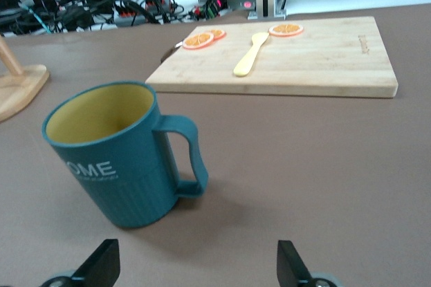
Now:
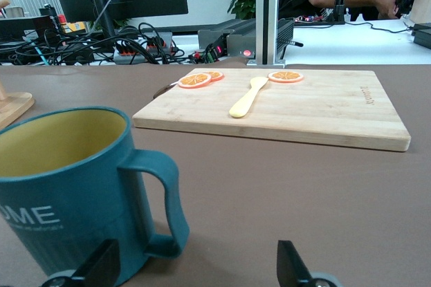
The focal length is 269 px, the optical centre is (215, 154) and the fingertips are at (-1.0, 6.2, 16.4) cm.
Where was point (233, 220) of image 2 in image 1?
[243, 166]
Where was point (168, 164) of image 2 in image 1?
[190, 125]
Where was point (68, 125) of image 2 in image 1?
[103, 99]
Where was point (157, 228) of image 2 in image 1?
[182, 176]
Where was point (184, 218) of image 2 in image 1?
[204, 166]
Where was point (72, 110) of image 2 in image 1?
[105, 87]
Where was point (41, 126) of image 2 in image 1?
[82, 101]
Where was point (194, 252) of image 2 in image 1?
[213, 191]
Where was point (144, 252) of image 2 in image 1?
[175, 193]
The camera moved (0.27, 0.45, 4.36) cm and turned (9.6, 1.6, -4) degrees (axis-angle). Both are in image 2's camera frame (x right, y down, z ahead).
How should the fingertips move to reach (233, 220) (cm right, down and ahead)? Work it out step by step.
In image 1: (243, 166)
Lens distortion: small
Without the rotation = (243, 166) rotated by (-9.6, -1.6, 4) degrees = (233, 214)
Shift in y = 214 - 220 = -6 px, too small to triangulate
Depth ≈ 21.5 cm
Right of the camera = (x - centre x) × depth / focal length = (233 - 215) × 21.5 / 269 = 1.4 cm
Down from the camera = (y - centre y) × depth / focal length = (220 - 154) × 21.5 / 269 = 5.3 cm
Offset = (right, down, depth) - fingertips = (1.4, 5.3, 21.5) - (-1.0, 6.2, 16.4) = (2.4, -0.9, 5.1) cm
Would the fingertips close on that exact spot? no
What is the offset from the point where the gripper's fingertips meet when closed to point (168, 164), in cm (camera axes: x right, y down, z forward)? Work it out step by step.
In image 1: (190, 125)
Lens distortion: small
Without the rotation = (190, 125) rotated by (-9.6, -1.6, 4) degrees = (183, 168)
Shift in x = 183 - 168 = 15 px
Pixels from centre = 183 - 215 = -32 px
Depth = (focal length × move right - pixels from centre × move ahead) / shift = (269 × 0.27 - (-32) × 4.36) / 15 = (72.63 - (-139.52)) / 15 = 212.15 / 15 = 14.1 cm
Right of the camera = (x - centre x) × depth / focal length = (168 - 215) × 14.1 / 269 = -2.5 cm
Down from the camera = (y - centre y) × depth / focal length = (164 - 154) × 14.1 / 269 = 0.5 cm
Offset = (right, down, depth) - fingertips = (-2.5, 0.5, 14.1) - (-1.0, 6.2, 16.4) = (-1.5, -5.7, -2.3) cm
Would the fingertips close on that exact spot? no
